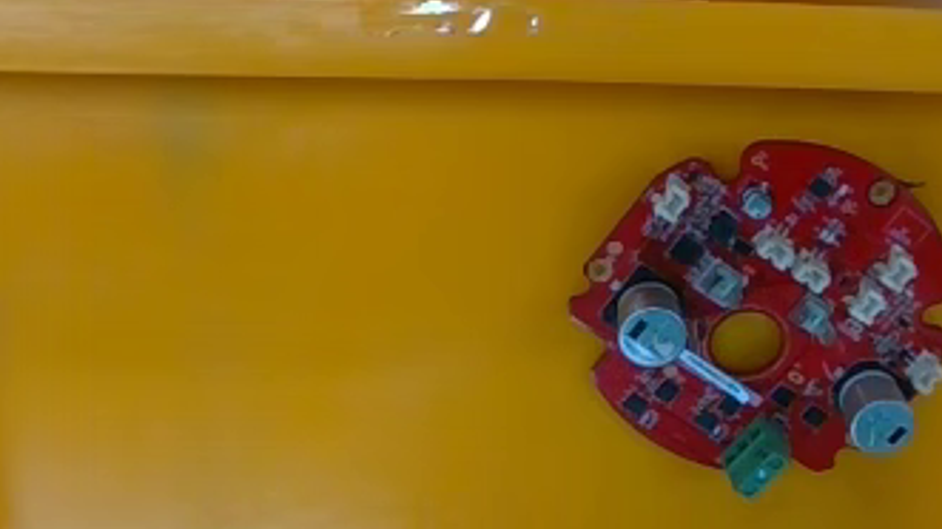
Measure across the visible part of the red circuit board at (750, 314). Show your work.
True size ≈ 9.0 cm
Endpoints: (622, 415), (911, 189)
Apparent size = √((911 − 622)² + (415 − 189)²) = 367 px
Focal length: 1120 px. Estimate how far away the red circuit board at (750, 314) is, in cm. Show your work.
Depth = focal length × true size / apparent size = 1120 × 9.0 / 367 = 27.5 cm
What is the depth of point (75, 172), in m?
0.261
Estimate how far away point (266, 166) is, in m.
0.264
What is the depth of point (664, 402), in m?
0.289
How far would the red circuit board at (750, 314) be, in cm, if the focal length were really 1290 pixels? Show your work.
Depth = focal length × true size / apparent size = 1290 × 9.0 / 367 = 31.6 cm
